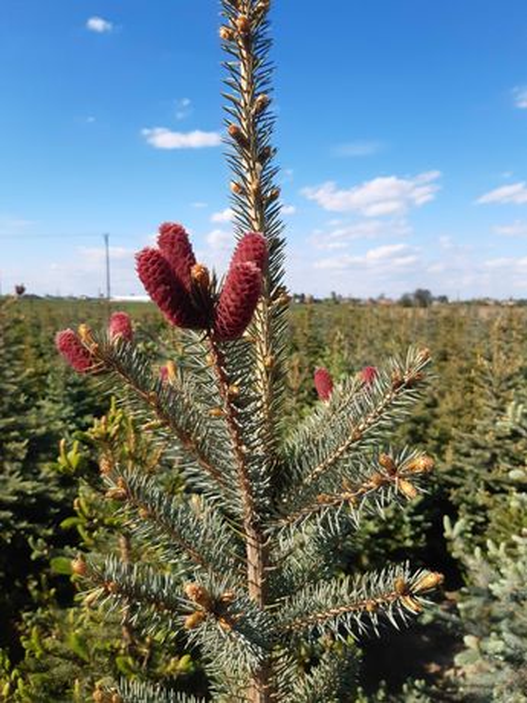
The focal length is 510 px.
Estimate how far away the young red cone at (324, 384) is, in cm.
42.9
